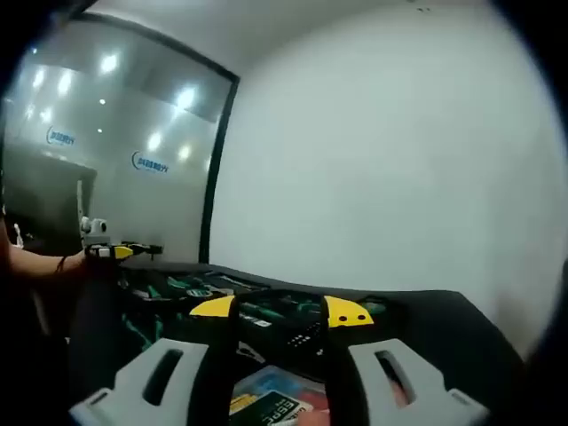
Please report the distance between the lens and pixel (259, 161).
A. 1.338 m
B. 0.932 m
B
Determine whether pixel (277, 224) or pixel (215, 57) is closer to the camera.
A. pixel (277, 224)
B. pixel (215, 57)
A
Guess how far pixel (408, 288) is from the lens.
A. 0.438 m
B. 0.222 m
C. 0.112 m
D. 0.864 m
A
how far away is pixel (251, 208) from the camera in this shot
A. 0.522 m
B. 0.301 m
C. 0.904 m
C
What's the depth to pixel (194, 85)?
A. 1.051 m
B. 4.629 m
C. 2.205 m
A
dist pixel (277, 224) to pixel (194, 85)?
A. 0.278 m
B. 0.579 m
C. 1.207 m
C
